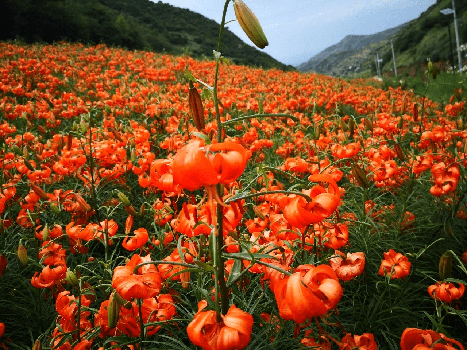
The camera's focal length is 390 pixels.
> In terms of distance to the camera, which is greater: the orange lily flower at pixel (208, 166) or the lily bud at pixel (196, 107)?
Between the orange lily flower at pixel (208, 166) and the lily bud at pixel (196, 107), the more distant from the lens is the lily bud.
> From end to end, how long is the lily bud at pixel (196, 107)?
The span of the lily bud at pixel (196, 107) along its longest direction is 0.048 m.
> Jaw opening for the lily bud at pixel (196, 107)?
Side to side, the width of the lily bud at pixel (196, 107) is about 0.012 m.
